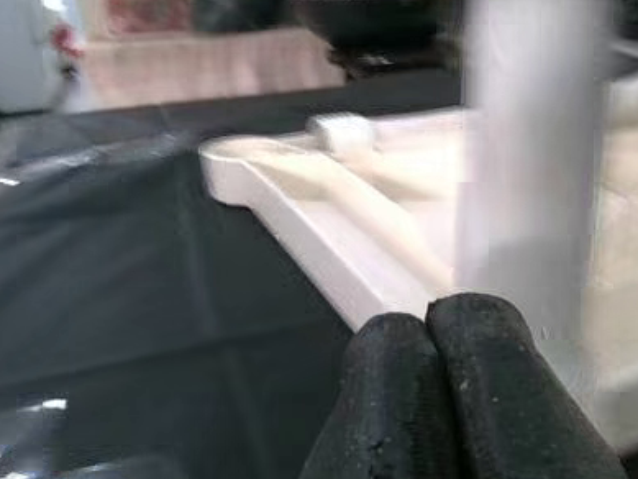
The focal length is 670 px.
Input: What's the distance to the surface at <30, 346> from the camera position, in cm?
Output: I'd estimate 34.1 cm.
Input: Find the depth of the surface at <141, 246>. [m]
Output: 0.437 m.
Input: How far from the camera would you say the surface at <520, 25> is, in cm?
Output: 13.9 cm or so.
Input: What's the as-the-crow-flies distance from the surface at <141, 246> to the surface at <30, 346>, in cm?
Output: Roughly 11.1 cm.
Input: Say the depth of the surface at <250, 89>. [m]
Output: Around 1.356 m.
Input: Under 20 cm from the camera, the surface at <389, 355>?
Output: Yes
